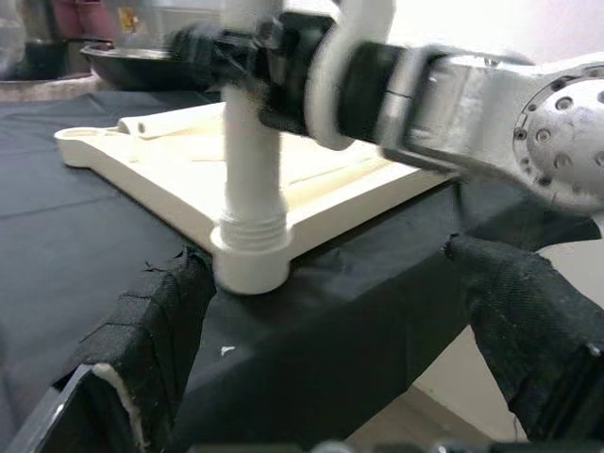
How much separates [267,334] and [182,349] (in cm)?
17.0

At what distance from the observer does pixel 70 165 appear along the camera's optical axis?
1.554ft

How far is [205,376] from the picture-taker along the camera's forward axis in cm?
21.7

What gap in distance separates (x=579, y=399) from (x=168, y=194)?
1.094 ft

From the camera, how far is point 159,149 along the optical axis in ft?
1.576

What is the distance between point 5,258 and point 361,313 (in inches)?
11.05

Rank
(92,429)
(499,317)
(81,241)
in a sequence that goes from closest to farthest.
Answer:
(92,429) < (499,317) < (81,241)

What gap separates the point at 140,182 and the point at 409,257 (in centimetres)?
27.0

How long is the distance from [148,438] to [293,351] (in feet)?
0.611

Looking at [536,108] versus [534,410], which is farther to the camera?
[536,108]

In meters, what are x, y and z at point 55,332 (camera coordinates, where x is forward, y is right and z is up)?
(0.236, -0.155, -0.066)

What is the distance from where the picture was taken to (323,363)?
0.263 meters

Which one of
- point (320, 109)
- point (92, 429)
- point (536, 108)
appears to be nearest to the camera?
point (92, 429)

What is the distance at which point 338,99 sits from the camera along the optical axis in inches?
6.66

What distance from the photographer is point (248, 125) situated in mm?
216

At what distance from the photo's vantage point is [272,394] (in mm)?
238

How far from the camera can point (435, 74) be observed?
149 millimetres

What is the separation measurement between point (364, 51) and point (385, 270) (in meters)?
0.198

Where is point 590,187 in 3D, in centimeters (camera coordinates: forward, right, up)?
(12.0, 9.1, 1.3)

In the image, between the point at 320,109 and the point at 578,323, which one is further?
the point at 320,109

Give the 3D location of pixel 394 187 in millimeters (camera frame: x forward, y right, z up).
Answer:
(385, 91, 40)

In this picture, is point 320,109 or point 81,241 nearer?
point 320,109

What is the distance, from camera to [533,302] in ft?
0.236
